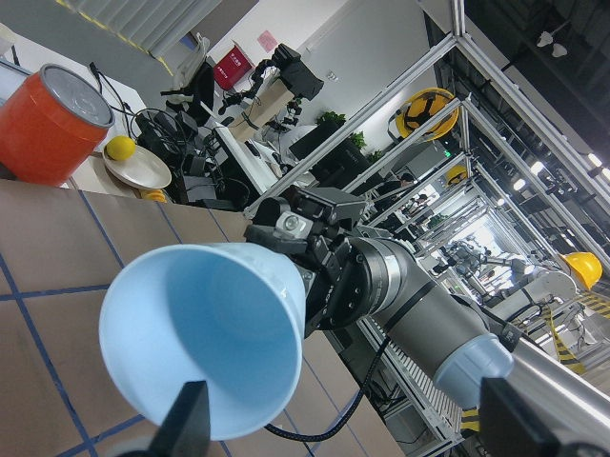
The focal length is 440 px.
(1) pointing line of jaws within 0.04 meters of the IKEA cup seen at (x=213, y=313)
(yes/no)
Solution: No.
